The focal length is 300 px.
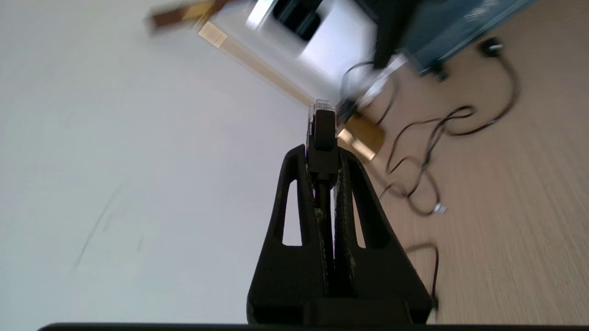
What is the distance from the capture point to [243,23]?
69.8 cm

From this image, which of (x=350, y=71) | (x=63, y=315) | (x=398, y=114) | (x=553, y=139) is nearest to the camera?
(x=63, y=315)

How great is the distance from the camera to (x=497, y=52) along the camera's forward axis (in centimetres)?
50.4

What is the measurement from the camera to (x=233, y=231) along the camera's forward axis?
45.8 centimetres

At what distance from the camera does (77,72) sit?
0.417 metres

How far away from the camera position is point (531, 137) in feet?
1.270

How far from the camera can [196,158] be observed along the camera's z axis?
47.5 cm

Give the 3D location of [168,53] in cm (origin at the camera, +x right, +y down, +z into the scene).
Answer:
(-22.3, -20.7, 53.1)

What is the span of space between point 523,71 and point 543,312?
0.349 m

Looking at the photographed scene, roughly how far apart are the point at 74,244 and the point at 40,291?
5.2cm

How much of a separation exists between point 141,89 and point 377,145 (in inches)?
17.99

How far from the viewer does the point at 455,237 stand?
1.311 feet

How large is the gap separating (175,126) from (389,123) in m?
0.445

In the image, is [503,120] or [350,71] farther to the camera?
[350,71]

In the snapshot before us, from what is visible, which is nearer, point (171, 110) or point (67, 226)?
point (67, 226)

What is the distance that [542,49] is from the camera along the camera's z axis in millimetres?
446

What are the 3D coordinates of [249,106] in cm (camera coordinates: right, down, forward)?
(-9.0, -12.5, 59.6)
